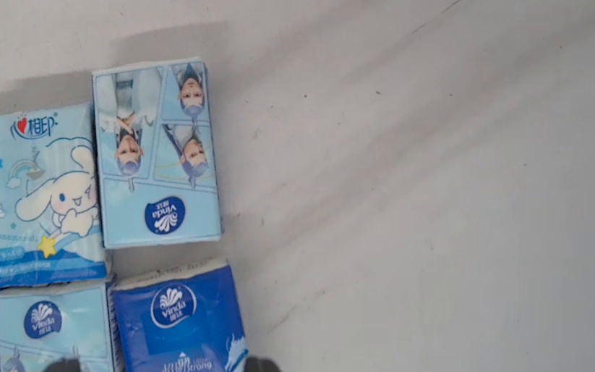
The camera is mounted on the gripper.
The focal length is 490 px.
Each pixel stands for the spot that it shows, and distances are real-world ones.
The segment joining the spot at (578, 203) and the spot at (215, 162) has a length of 15.8 cm.
In camera coordinates, the spot at (412, 257) has a depth of 24.6 cm.
Of the spot at (215, 162) and the spot at (502, 354), the camera is closer to the spot at (215, 162).
Looking through the camera, the spot at (567, 138) is about 25.5 cm away.
As the crow flies, the spot at (314, 165) to the spot at (412, 257) is 5.6 cm.
The camera's distance to the spot at (417, 298) comes out to 24.7 cm.
From the lens, the spot at (314, 165) is about 24.0 cm away.
The camera is separated from the spot at (578, 203) by 25.6 cm.
